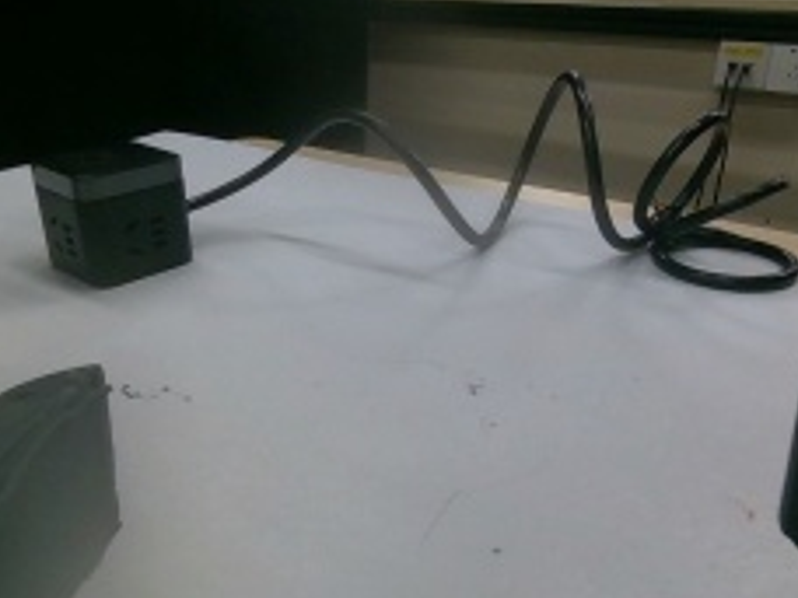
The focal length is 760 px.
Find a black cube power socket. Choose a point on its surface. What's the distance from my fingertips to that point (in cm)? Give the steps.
Where the fingertips would meet: at (436, 393), depth ≈ 11.2 cm
Black cube power socket: at (113, 197), depth ≈ 36.1 cm
Forward = object depth - fingertip depth = 36.1 - 11.2 = 24.9 cm
Right of the fingertips ≈ -13.4 cm
Down from the fingertips ≈ -7.9 cm
Total distance = sqrt(forward^2 + right^2 + down^2) = sqrt(24.9^2 + (-13.4)^2 + (-7.9)^2) = 29.4 cm
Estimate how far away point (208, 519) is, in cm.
22.5
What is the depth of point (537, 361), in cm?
30.7
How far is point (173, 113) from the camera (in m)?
1.099
